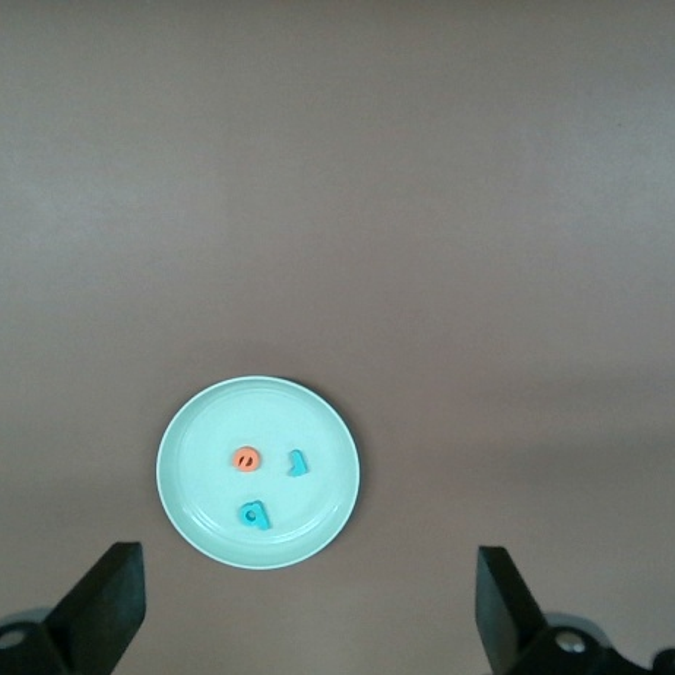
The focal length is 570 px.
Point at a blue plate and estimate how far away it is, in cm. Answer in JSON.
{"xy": [266, 517], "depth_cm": 57.9}
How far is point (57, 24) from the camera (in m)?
0.515
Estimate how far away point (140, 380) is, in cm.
56.5
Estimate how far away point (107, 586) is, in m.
0.127
